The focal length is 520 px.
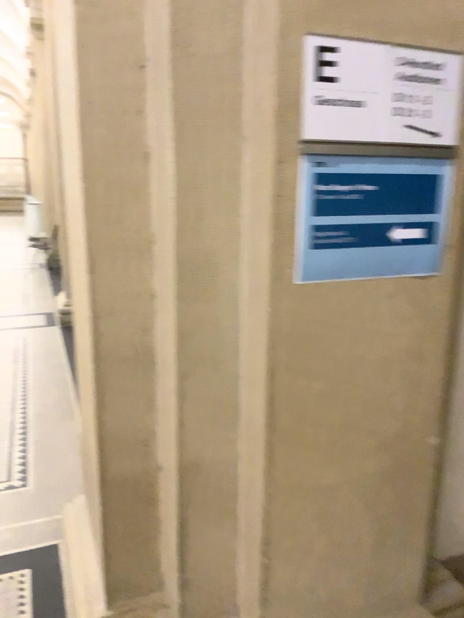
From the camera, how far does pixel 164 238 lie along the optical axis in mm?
1315

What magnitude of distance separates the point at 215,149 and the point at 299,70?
0.85ft

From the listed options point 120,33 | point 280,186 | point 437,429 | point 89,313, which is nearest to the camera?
point 280,186

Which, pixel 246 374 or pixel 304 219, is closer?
pixel 304 219

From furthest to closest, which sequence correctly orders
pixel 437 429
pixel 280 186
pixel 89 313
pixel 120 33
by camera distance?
pixel 437 429, pixel 89 313, pixel 120 33, pixel 280 186

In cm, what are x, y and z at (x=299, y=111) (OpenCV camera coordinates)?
(14, -41, 108)

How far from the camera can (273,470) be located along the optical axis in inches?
50.2

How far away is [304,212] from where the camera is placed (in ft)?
3.77

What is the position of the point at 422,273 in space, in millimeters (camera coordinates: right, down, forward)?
(479, -87, 1305)

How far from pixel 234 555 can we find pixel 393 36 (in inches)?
54.9

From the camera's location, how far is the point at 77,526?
199 centimetres

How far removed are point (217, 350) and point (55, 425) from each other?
234 cm

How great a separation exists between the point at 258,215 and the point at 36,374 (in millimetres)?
3367

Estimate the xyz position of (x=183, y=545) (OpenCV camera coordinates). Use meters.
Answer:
(-0.14, 0.66, 1.43)

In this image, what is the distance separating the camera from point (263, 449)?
1.27 metres

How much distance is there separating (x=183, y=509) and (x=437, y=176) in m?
1.08

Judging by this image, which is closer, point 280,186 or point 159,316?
point 280,186

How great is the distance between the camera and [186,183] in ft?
3.98

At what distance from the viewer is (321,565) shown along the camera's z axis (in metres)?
1.40

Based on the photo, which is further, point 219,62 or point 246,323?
point 246,323

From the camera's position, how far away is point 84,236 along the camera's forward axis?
132 centimetres

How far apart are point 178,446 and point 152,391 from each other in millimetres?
195

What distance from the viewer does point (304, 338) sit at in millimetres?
1228
